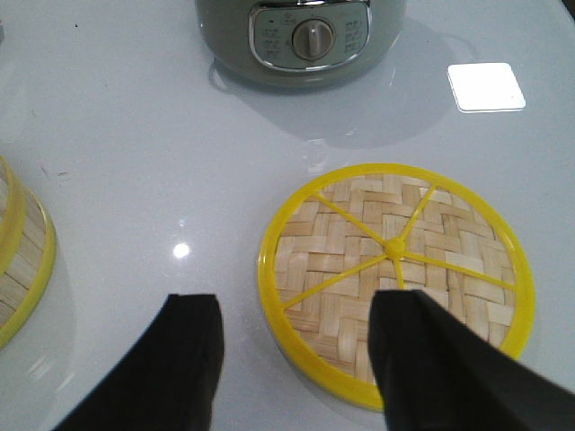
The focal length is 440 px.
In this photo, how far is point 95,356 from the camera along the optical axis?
352 mm

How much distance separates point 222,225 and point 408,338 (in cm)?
33.6

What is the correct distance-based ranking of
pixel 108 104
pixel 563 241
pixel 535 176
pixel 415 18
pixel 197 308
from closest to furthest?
pixel 197 308 → pixel 563 241 → pixel 535 176 → pixel 108 104 → pixel 415 18

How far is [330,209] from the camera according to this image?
15.29 inches

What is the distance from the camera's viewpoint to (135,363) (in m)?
0.083

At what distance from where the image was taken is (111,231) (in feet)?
1.370

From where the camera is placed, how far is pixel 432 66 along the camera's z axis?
1.749 feet

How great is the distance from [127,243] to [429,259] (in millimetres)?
266

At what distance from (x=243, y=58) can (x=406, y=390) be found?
439 mm

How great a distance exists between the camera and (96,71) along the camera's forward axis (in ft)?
1.809

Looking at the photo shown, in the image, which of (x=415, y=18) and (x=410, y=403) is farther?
(x=415, y=18)

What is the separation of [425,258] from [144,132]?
1.064 ft

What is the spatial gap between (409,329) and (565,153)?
1.465ft

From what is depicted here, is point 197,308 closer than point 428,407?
No

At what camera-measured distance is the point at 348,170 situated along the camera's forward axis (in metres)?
0.423

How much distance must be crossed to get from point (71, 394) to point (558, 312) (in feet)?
1.266

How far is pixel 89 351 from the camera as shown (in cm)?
35.4

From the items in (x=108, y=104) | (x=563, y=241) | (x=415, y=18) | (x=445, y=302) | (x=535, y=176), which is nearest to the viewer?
(x=445, y=302)

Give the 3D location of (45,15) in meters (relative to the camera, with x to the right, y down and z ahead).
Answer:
(-0.335, -0.265, 0.624)

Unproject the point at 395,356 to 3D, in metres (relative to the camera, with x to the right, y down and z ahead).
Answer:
(0.022, 0.030, 0.088)

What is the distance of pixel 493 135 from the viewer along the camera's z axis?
46.8 centimetres

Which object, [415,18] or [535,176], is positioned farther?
[415,18]

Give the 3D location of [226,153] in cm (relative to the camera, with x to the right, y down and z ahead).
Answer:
(-6.1, -5.4, 46.7)
